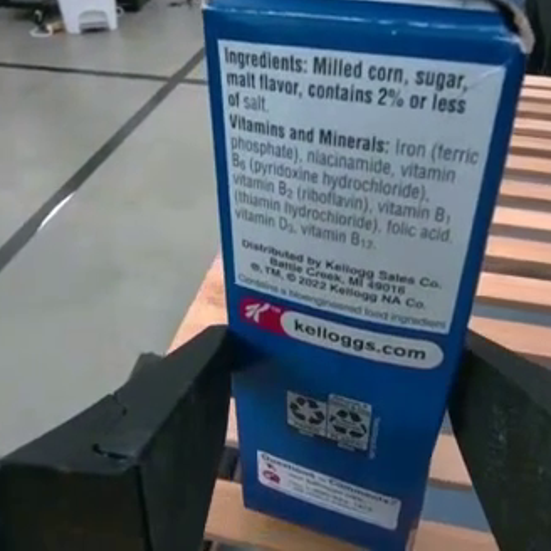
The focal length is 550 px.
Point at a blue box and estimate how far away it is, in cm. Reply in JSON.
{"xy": [368, 39], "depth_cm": 6.7}
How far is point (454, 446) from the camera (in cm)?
15.8
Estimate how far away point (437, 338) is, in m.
0.088
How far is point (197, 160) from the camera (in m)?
2.373
